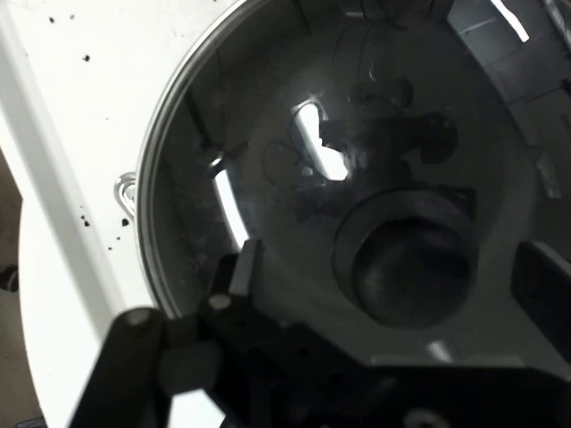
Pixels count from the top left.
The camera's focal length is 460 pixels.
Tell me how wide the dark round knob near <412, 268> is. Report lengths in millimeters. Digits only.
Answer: 41
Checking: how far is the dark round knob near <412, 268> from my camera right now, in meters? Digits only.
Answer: 0.156
